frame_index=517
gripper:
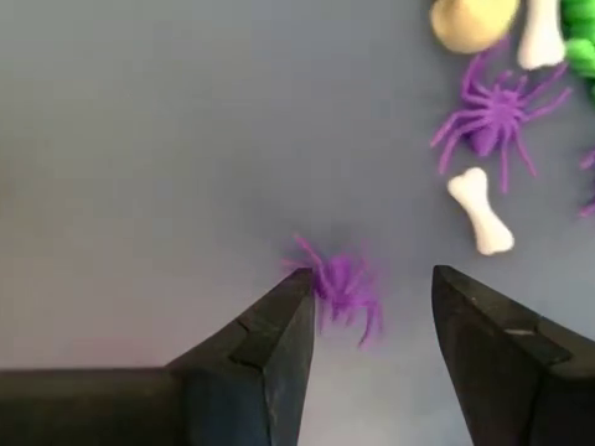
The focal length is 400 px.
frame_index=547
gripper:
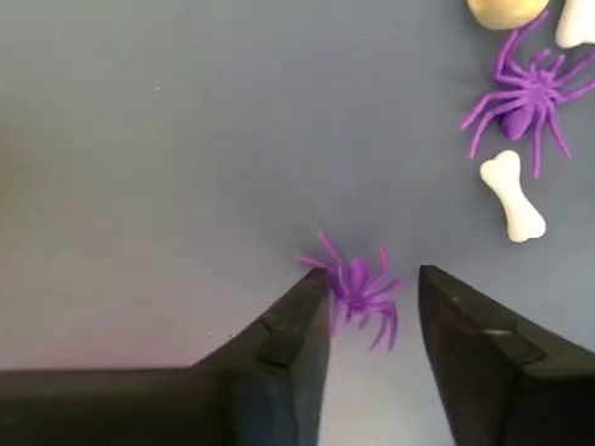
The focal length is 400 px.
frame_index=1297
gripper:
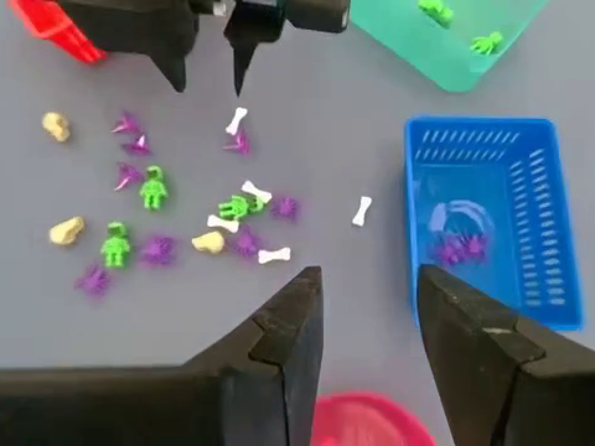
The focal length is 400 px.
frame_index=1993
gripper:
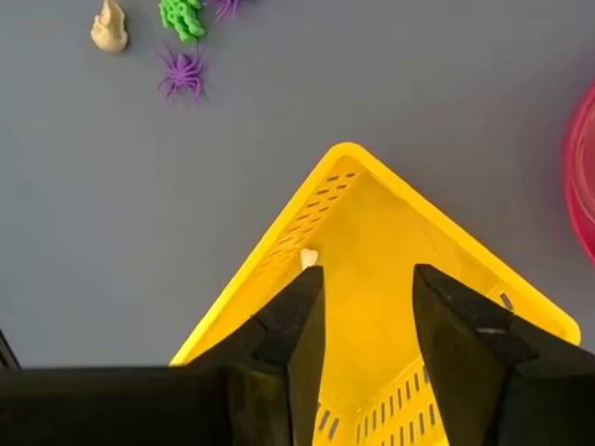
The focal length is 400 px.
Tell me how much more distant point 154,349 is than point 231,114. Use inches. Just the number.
2.4
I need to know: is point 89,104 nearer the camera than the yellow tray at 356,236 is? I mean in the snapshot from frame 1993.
nope
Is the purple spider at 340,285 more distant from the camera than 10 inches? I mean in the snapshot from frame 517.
nope
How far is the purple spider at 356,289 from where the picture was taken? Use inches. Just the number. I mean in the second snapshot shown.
4.4
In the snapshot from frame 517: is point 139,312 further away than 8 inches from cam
nope
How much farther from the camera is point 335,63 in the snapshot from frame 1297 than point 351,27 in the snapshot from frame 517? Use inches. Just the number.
10.9
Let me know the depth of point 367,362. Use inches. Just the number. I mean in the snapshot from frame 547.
4.9
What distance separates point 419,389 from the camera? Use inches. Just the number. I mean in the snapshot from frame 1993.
7.7
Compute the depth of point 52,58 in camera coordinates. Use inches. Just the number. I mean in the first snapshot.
3.5
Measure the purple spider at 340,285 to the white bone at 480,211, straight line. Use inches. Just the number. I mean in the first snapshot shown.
1.6
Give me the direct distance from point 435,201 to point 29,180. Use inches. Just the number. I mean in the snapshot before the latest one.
13.1
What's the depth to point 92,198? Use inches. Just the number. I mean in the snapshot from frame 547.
4.0
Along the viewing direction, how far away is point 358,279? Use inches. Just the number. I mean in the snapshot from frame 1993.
8.4
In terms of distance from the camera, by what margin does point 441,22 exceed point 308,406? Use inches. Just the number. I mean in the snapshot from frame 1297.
11.3
